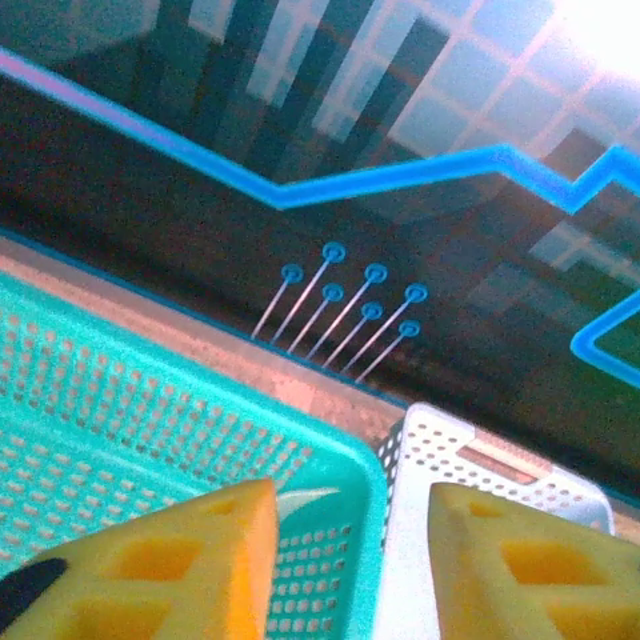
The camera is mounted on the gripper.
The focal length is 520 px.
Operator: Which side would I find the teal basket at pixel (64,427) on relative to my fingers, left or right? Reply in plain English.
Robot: Left, as far as I can tell.
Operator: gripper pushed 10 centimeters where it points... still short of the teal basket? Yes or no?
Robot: yes
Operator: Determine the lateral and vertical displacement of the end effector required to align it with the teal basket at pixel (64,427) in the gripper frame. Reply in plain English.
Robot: Move the gripper 19.2 centimeters left and 14.9 centimeters down.
